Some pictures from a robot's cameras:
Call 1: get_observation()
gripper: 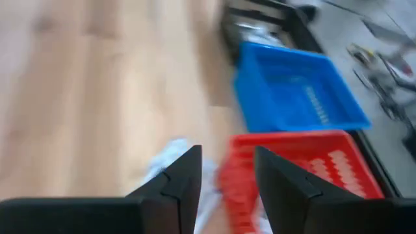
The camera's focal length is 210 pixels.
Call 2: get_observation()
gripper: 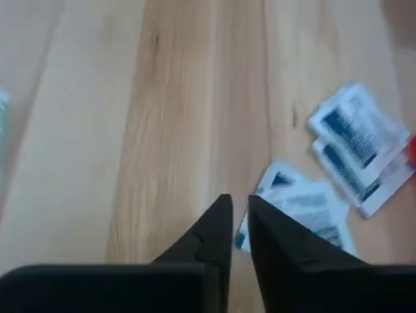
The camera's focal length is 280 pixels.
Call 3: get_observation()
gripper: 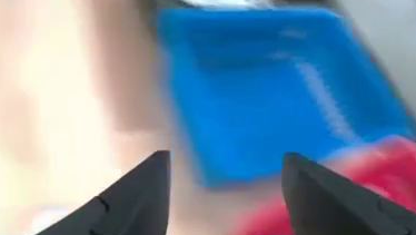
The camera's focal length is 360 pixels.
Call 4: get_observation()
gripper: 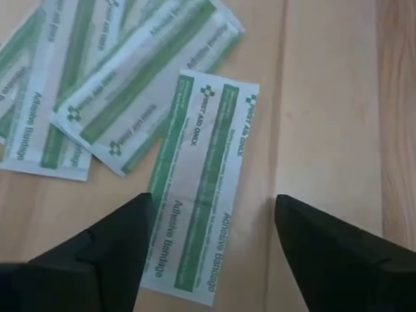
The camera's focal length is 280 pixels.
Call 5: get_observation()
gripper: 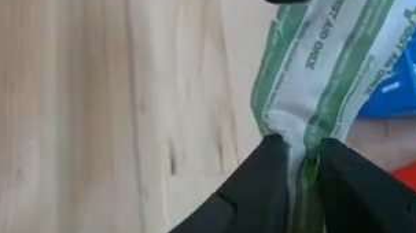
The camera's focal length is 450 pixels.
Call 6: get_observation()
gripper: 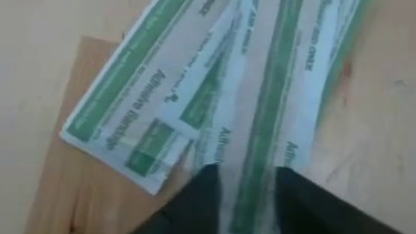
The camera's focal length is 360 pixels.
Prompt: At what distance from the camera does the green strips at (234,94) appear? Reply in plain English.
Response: Looking through the camera, the green strips at (234,94) are about 9.1 centimetres away.

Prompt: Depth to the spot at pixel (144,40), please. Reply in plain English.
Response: In this image, the depth of the spot at pixel (144,40) is roughly 9.1 centimetres.

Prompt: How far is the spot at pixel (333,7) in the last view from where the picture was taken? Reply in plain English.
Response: The distance between the camera and the spot at pixel (333,7) in the last view comes out to 9.6 centimetres.

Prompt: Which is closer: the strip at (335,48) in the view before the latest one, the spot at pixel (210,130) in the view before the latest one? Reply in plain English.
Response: Measured from the camera, the closer of the strip at (335,48) in the view before the latest one and the spot at pixel (210,130) in the view before the latest one is the strip at (335,48) in the view before the latest one.

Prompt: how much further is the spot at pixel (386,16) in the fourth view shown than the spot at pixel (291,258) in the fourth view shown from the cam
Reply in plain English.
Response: Seen from the camera, the spot at pixel (386,16) in the fourth view shown lies further off than the spot at pixel (291,258) in the fourth view shown by about 4.7 centimetres.

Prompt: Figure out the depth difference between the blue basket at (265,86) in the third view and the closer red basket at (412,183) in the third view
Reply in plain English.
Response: The distance from the camera to the blue basket at (265,86) in the third view minus the distance to the red basket at (412,183) in the third view comes out to 5.2 centimetres.

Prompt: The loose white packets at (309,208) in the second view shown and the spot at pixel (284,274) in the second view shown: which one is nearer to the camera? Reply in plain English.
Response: Of the two, the loose white packets at (309,208) in the second view shown and the spot at pixel (284,274) in the second view shown, the one nearest the camera is the spot at pixel (284,274) in the second view shown.

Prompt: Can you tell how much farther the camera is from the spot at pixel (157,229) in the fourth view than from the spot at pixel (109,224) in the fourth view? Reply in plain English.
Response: Depth-wise, the spot at pixel (157,229) in the fourth view exceeds the spot at pixel (109,224) in the fourth view by 3.1 centimetres.

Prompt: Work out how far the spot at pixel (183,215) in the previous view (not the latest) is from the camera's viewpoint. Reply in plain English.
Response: The distance between the lens and the spot at pixel (183,215) in the previous view (not the latest) is 20.5 centimetres.

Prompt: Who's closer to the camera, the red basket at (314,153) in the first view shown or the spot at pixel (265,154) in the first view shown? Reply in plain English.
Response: In the comparison between the red basket at (314,153) in the first view shown and the spot at pixel (265,154) in the first view shown, the closer to the camera is the spot at pixel (265,154) in the first view shown.

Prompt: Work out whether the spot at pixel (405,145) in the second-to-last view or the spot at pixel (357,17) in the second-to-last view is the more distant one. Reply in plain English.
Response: Comparing the spot at pixel (357,17) in the second-to-last view and the spot at pixel (405,145) in the second-to-last view, the more distant object is the spot at pixel (405,145) in the second-to-last view.

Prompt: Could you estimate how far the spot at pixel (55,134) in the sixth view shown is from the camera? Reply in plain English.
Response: The distance between the camera and the spot at pixel (55,134) in the sixth view shown comes out to 8.8 centimetres.

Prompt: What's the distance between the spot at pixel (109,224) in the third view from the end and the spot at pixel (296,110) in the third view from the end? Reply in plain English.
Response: The distance from the spot at pixel (109,224) in the third view from the end to the spot at pixel (296,110) in the third view from the end is 9.1 centimetres.

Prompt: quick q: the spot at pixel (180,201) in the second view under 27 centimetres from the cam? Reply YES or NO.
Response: YES

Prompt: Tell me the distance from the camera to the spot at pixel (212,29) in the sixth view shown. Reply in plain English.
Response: In camera coordinates, the spot at pixel (212,29) in the sixth view shown has a depth of 9.2 centimetres.

